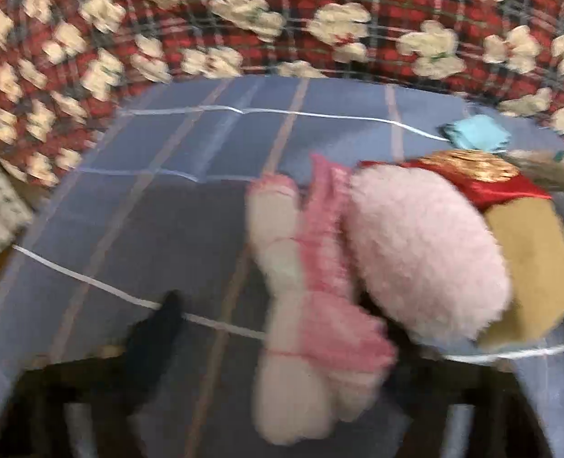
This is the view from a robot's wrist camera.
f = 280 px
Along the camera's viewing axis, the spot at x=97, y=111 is 347 millimetres out.
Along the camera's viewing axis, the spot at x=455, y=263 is 76 millimetres out.
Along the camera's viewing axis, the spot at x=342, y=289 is 84 millimetres out.
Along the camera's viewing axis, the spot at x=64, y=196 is 184 millimetres out.
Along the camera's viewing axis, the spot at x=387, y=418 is 94 millimetres out.
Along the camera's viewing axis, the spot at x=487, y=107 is 244 millimetres out.
